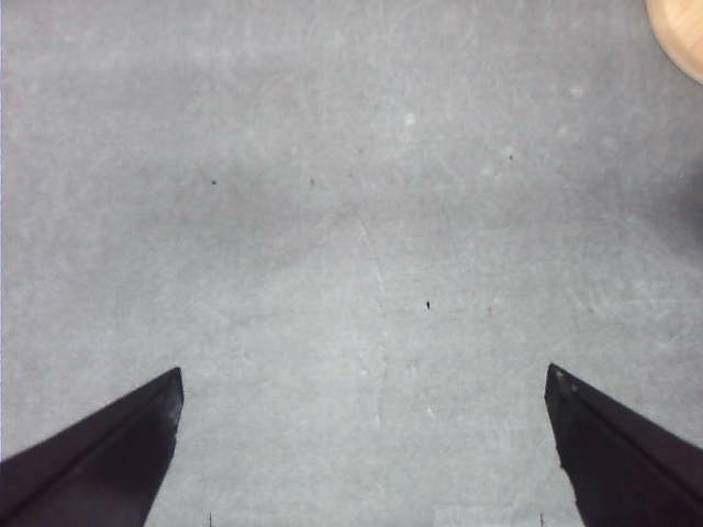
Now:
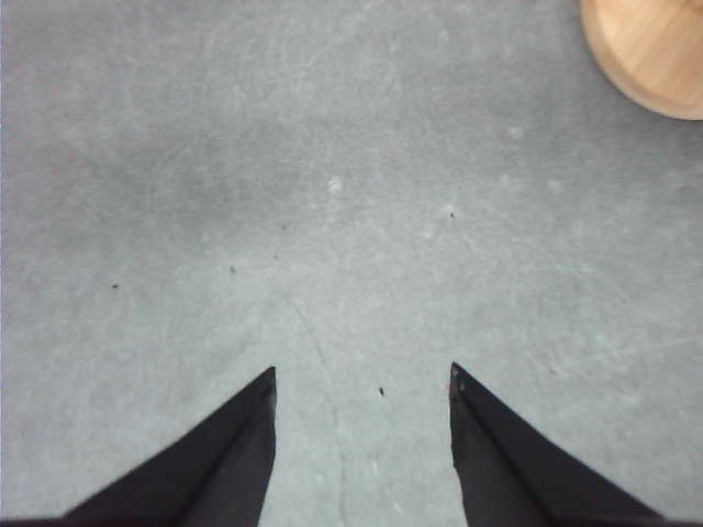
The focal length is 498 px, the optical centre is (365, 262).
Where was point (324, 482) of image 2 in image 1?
[367, 376]
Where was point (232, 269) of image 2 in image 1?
[312, 180]
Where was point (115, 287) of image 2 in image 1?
[214, 183]
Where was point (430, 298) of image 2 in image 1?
[482, 227]
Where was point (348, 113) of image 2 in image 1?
[429, 61]
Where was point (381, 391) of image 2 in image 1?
[428, 304]
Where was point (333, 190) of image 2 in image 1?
[407, 124]
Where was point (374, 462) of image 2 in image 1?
[413, 367]
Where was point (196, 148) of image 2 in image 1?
[296, 77]
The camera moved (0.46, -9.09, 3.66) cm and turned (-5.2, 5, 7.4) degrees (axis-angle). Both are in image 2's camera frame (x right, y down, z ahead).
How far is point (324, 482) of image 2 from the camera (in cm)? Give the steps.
In image 1: (367, 376)
Lens distortion: small
Without the rotation = (367, 376) rotated by (5.2, -5, -7.4) degrees = (335, 331)
Disparity in y = 331 - 482 = -151 px
Pixels from centre = 331 - 262 = 69 px
Depth = (focal length * move down - pixels from centre * move ahead) / disparity = (498 * (-9.09) - 69 * 3.66) / (-151) = (-4526.82 - 252.54) / (-151) = -4779.36 / (-151) = 31.7 cm
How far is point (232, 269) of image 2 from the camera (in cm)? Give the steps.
In image 1: (312, 180)
Lens distortion: small
Without the rotation = (312, 180) rotated by (5.2, -5, -7.4) degrees = (253, 142)
Disparity in y = 142 - 269 = -127 px
Pixels from centre = 142 - 262 = -120 px
Depth = (focal length * move down - pixels from centre * move ahead) / disparity = (498 * (-9.09) - (-120) * 3.66) / (-127) = (-4526.82 - (-439.2)) / (-127) = -4087.62 / (-127) = 32.2 cm
